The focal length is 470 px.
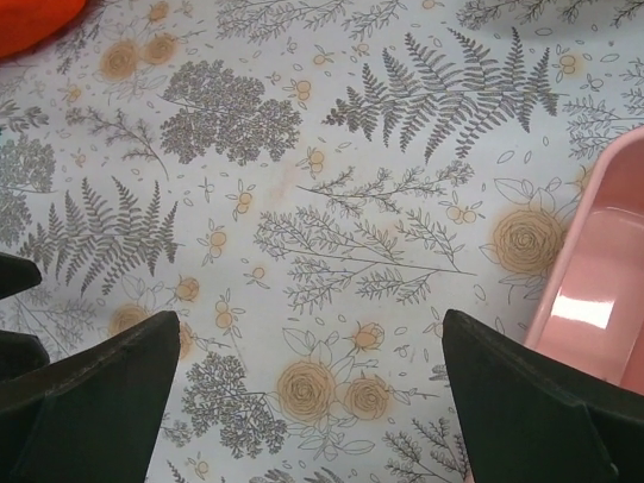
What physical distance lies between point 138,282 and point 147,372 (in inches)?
10.20

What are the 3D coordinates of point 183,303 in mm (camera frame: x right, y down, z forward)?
(-103, 47, 344)

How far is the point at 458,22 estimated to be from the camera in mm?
339

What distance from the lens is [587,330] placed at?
0.269 meters

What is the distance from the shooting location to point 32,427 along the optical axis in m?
0.071

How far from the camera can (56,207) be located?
1.301 feet

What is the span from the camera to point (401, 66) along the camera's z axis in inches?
13.48

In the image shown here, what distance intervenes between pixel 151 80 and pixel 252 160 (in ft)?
0.417

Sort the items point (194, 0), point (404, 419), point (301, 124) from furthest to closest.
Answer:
point (194, 0) > point (301, 124) > point (404, 419)

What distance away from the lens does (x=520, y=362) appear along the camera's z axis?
0.099m

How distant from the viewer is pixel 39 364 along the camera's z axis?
15.9 centimetres

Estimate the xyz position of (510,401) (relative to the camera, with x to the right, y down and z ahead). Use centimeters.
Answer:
(4.0, 3.4, 9.8)

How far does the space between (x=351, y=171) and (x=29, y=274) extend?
0.208m

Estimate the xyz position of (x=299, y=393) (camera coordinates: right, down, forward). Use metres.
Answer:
(-0.015, 0.101, 0.307)

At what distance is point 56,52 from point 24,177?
4.83 inches

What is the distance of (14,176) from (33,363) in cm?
33.1

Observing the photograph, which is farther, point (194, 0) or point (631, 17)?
point (194, 0)

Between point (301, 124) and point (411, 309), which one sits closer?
point (411, 309)

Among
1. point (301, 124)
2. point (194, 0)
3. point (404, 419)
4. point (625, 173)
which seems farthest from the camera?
point (194, 0)

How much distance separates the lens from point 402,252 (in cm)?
31.1

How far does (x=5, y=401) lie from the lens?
76mm

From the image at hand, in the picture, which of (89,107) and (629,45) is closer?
(629,45)

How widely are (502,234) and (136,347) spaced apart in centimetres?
24.6
